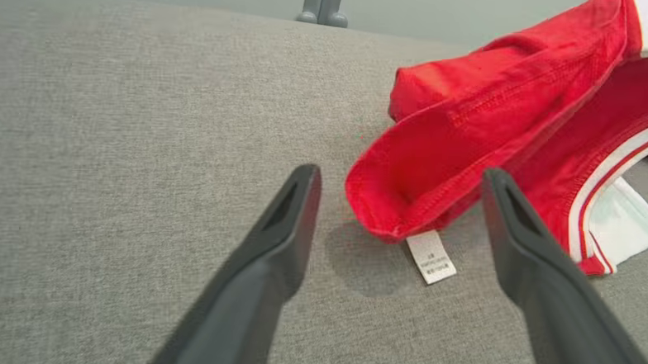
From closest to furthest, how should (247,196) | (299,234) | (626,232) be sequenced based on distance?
(299,234)
(247,196)
(626,232)

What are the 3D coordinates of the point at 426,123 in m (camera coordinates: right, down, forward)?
(0.052, -0.030, 0.199)

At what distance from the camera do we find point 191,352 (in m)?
0.068

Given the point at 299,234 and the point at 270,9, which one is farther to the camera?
the point at 270,9

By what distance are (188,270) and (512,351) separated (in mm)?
174

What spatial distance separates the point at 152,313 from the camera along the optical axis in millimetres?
191

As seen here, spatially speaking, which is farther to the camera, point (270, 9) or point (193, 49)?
point (270, 9)

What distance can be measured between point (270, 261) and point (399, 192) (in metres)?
0.153

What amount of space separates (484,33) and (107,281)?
829mm

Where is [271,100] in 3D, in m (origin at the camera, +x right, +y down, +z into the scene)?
(-0.038, -0.060, 0.301)

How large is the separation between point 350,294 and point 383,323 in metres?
0.023

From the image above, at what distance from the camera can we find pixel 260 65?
1.077 feet

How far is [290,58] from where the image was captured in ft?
1.137

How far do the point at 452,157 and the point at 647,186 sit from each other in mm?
282

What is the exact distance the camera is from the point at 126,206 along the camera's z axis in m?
0.219

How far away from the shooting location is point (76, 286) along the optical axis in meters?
0.191

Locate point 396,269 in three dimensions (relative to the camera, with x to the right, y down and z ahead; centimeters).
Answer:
(4.1, 4.9, 22.9)

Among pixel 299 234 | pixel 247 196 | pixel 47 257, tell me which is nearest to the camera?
pixel 299 234

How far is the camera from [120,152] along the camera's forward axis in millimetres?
240

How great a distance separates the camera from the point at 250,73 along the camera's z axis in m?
0.317

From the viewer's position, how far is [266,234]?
88 mm

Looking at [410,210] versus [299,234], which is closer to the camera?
[299,234]

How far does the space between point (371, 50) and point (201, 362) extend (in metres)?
0.366
